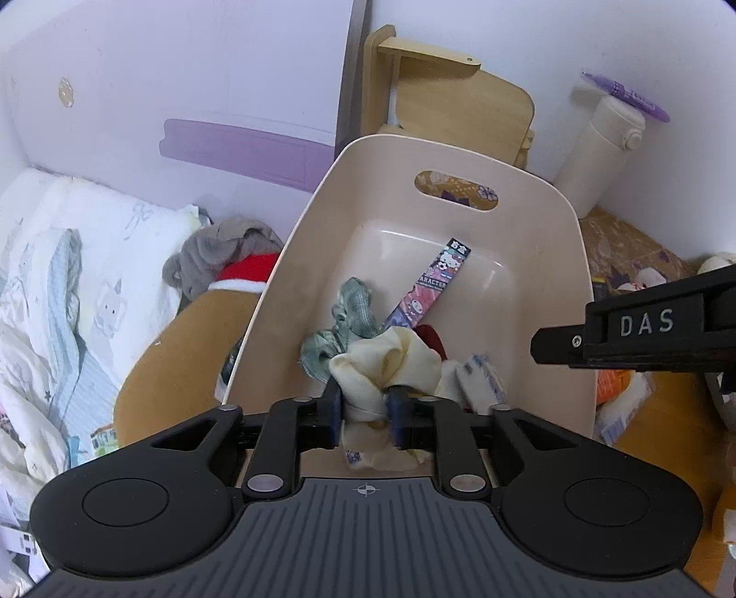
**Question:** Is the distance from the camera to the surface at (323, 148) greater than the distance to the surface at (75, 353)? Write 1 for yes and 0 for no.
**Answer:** 0

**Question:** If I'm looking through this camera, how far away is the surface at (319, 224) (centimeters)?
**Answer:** 24.2cm

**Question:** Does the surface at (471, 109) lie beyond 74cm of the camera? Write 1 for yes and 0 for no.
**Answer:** 0

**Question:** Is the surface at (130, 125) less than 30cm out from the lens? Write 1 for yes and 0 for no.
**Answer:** 0

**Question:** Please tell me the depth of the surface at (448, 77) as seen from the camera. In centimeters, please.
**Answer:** 33.5cm

